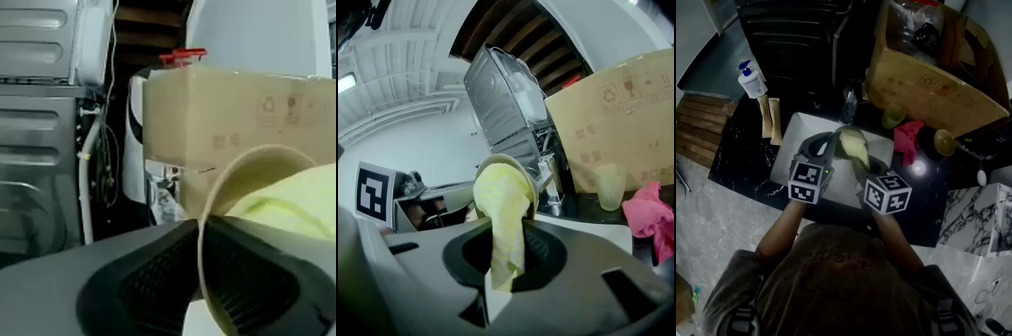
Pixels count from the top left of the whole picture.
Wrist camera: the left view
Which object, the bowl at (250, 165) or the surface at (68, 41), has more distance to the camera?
Farther: the surface at (68, 41)
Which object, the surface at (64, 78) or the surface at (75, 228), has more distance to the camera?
Farther: the surface at (75, 228)
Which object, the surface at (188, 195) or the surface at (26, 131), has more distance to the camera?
Farther: the surface at (26, 131)
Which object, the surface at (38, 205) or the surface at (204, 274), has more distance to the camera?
Farther: the surface at (38, 205)
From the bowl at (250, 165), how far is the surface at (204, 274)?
roughly 6.9 centimetres
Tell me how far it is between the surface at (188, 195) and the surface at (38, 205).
The distance is about 42.9 centimetres.
